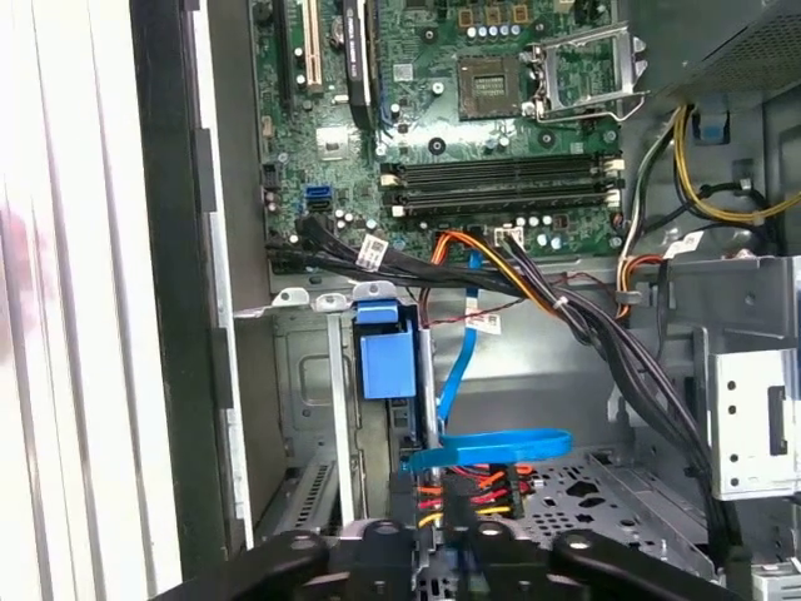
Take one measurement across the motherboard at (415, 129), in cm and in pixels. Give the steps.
Physical span ≈ 24.2 cm
Endpoints: (262, 129), (617, 129)
Span in the image = 617 − 262 = 355 px
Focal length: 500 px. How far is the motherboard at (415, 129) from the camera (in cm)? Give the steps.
Distance from the camera = focal length × physical span / span in the image = 500 × 24.2 / 355 = 34.1 cm
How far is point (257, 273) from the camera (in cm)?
31.1
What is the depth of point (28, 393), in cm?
36.6
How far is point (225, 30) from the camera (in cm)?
25.7
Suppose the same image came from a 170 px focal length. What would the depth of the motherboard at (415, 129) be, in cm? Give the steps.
Distance from the camera = focal length × physical span / span in the image = 170 × 24.2 / 355 = 11.6 cm
